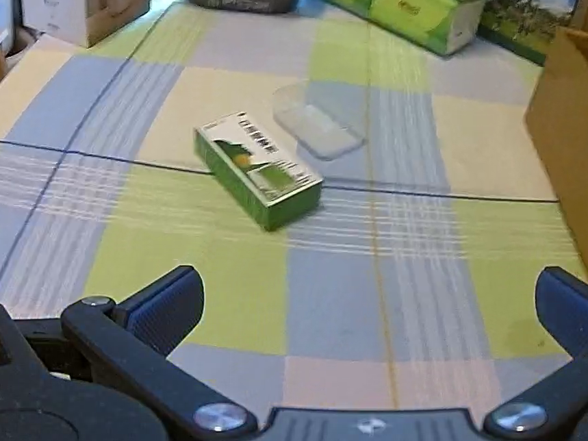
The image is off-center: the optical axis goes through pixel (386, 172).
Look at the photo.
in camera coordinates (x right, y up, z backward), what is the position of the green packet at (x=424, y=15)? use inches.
(2.7, 6.9, -26.3)
